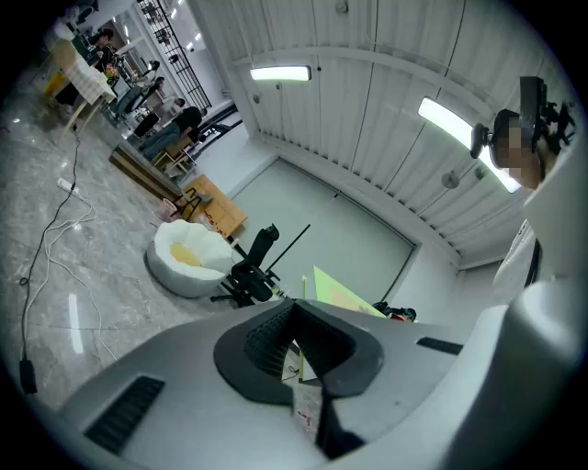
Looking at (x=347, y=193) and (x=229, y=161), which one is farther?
(x=229, y=161)

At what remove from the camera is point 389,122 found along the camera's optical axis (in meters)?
1.135

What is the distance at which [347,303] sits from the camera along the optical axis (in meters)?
0.190

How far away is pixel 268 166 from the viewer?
289.3 centimetres

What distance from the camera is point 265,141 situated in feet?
9.657

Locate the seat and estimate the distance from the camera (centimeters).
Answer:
(187, 257), 108.3 centimeters

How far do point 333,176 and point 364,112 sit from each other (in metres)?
1.144

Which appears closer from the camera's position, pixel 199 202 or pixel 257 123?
pixel 199 202

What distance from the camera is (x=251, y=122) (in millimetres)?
2785

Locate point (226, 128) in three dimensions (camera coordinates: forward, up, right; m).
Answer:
(4.049, 3.834, -2.481)

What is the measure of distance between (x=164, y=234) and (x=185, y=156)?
8.550 feet

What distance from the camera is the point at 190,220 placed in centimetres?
219.7

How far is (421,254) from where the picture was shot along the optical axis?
64.76 inches

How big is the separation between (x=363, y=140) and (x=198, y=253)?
244.7cm

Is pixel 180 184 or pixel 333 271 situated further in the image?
pixel 180 184

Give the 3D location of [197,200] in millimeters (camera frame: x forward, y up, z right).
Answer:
(2175, 583, -1760)

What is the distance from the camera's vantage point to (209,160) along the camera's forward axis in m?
3.044

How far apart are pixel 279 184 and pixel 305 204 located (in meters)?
0.716
